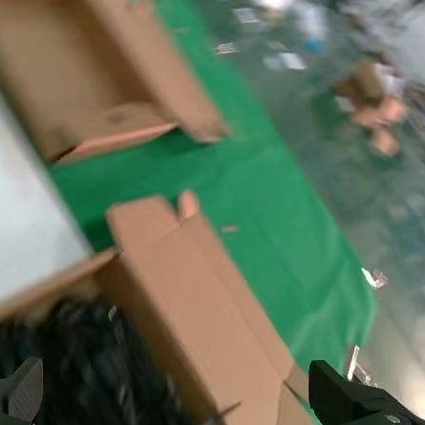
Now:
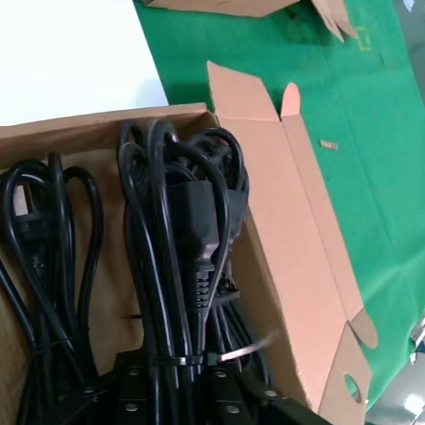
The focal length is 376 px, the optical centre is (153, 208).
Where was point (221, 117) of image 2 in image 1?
[129, 252]
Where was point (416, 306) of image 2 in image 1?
[340, 343]
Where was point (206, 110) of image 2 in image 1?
[116, 253]
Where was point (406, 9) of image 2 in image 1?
[275, 69]
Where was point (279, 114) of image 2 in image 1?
[179, 221]
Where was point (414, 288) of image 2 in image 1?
[334, 328]
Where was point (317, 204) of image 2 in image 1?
[232, 285]
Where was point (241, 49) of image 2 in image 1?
[138, 173]
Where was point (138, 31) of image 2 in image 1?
[49, 190]
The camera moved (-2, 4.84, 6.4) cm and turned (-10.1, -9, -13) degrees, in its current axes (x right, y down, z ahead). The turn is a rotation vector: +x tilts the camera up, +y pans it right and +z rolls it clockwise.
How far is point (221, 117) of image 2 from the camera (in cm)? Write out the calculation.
Match in image 1: (129, 252)
Lens distortion: small
Corrected for the turn = (129, 252) rotated by (10.1, 9, 13) degrees = (186, 186)
Disparity in y = 186 - 117 = 69 px
Pixels from centre = 186 - 208 = -22 px
Depth = (focal length * move down - pixels from centre * move ahead) / disparity = (376 * 4.84 - (-22) * 6.4) / 69 = (1819.84 - (-140.8)) / 69 = 1960.64 / 69 = 28.4 cm
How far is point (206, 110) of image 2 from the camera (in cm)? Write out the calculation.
Match in image 1: (116, 253)
Lens distortion: small
Corrected for the turn = (116, 253) rotated by (10.1, 9, 13) degrees = (173, 184)
Disparity in y = 184 - 110 = 74 px
Pixels from centre = 184 - 208 = -24 px
Depth = (focal length * move down - pixels from centre * move ahead) / disparity = (376 * 4.84 - (-24) * 6.4) / 74 = (1819.84 - (-153.6)) / 74 = 1973.44 / 74 = 26.7 cm
